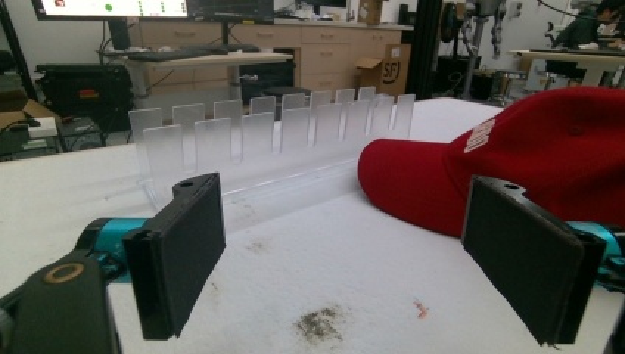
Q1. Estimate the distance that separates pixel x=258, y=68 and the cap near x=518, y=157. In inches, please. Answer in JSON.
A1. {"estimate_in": 99.4}

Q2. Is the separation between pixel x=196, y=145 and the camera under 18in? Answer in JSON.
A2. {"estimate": true}

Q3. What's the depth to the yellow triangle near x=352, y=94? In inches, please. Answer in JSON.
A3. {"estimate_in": null}

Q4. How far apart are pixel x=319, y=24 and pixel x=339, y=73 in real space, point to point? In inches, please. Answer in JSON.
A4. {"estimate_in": 20.1}

